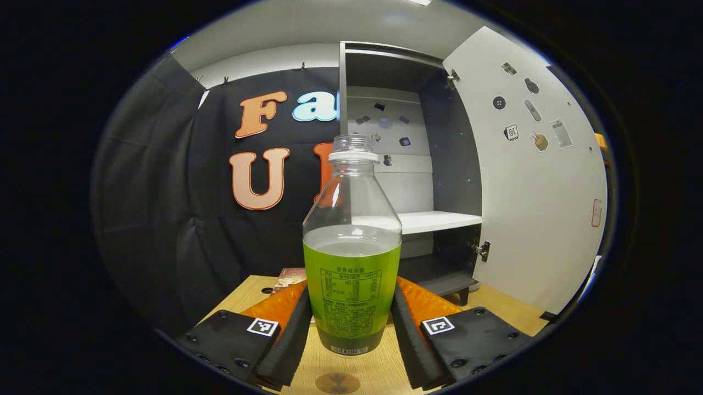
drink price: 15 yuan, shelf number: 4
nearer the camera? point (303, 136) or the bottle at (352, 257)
The bottle at (352, 257).
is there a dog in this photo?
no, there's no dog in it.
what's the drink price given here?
the drink price is 15 yuan.
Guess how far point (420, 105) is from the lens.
67.4 centimeters.
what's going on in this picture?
a gripper with black and orange fingers is around a clear bottle of green liquid on a wooden surface, with an open cabinet and colorful letters on a black backdrop behind it.
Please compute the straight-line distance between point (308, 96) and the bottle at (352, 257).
101.0 centimeters.
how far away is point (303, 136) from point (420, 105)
58.6 centimeters.
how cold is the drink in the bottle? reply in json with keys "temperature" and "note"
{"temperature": null, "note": "can't tell the temperature from a photo"}
